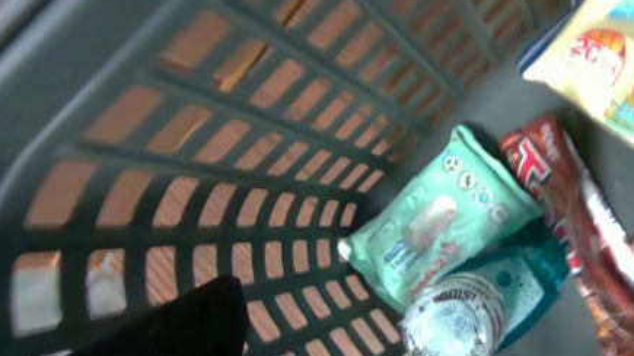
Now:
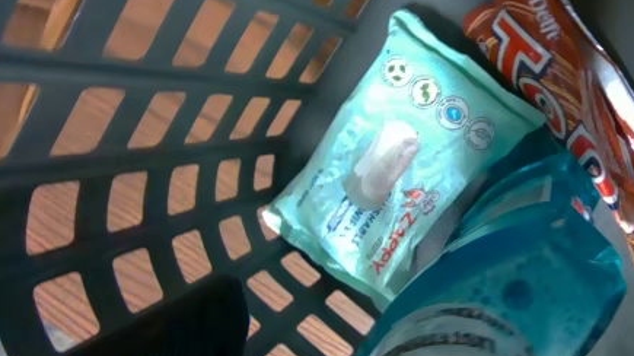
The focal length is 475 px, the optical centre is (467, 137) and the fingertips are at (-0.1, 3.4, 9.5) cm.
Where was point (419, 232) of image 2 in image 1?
[446, 274]
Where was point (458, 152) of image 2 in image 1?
[482, 223]
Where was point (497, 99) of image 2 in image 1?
[514, 193]
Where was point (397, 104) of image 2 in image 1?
[448, 185]
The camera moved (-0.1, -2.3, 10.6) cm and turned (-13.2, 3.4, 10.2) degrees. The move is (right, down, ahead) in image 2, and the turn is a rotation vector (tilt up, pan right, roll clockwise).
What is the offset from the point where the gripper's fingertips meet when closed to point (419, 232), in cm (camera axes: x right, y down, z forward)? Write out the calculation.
In image 1: (446, 274)
Lens distortion: small
Without the rotation = (446, 274) rotated by (13.2, -3.4, -10.2) degrees = (433, 166)
Parallax in y = 166 − 232 = -66 px
Pixels from centre = 166 − 137 = 29 px
Depth = (focal length × move down − pixels from centre × move ahead) ÷ parallax = (475 × (-2.3) − 29 × 10.6) ÷ (-66) = (-1092.5 − 307.4) ÷ (-66) = -1399.9 ÷ (-66) = 21.2 cm
Right of the camera = (x − centre x) × depth ÷ focal length = (419 − 467) × 21.2 ÷ 475 = -2.1 cm
Down from the camera = (y − centre y) × depth ÷ focal length = (232 − 137) × 21.2 ÷ 475 = 4.2 cm
Offset = (right, down, depth) − fingertips = (-2.1, 4.2, 21.2) − (-0.1, 3.4, 9.5) = (-2.0, 0.8, 11.7) cm
If I closed now, would that point be between the fingertips? no
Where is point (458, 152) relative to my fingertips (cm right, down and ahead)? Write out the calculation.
In image 1: (482, 223)
Lens distortion: small
Without the rotation = (482, 223) rotated by (13.2, -3.4, -10.2) degrees = (459, 112)
Parallax in y = 112 − 152 = -40 px
Pixels from centre = 112 − 137 = -25 px
Depth = (focal length × move down − pixels from centre × move ahead) ÷ parallax = (475 × (-2.3) − (-25) × 10.6) ÷ (-40) = (-1092.5 − (-265)) ÷ (-40) = -827.5 ÷ (-40) = 20.7 cm
Right of the camera = (x − centre x) × depth ÷ focal length = (458 − 467) × 20.7 ÷ 475 = -0.4 cm
Down from the camera = (y − centre y) × depth ÷ focal length = (152 − 137) × 20.7 ÷ 475 = 0.7 cm
Offset = (right, down, depth) − fingertips = (-0.4, 0.7, 20.7) − (-0.1, 3.4, 9.5) = (-0.3, -2.7, 11.2) cm
If I closed now, would that point be between the fingertips? no
